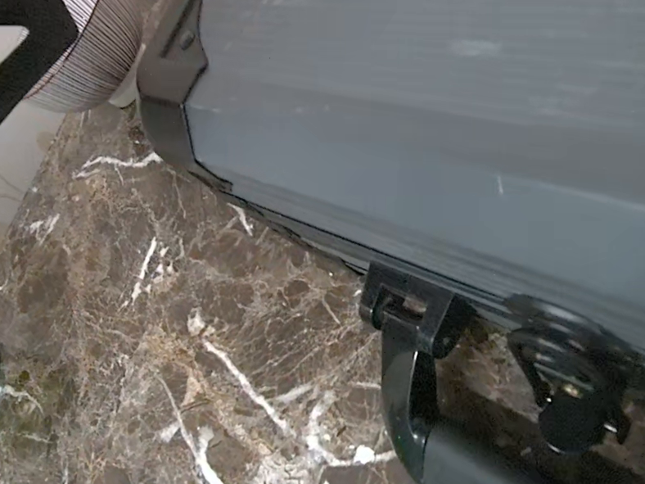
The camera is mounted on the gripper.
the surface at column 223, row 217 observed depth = 34.0 cm.
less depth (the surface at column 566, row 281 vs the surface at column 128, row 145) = The surface at column 566, row 281.
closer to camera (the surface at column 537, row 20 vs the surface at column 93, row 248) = The surface at column 537, row 20.
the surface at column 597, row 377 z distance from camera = 11.9 cm.
